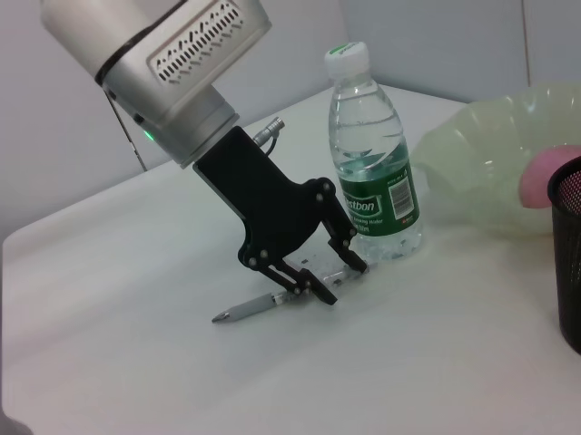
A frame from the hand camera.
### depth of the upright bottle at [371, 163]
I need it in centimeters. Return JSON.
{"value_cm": 42.0}

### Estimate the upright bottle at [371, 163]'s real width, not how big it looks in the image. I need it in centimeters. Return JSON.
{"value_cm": 5.8}

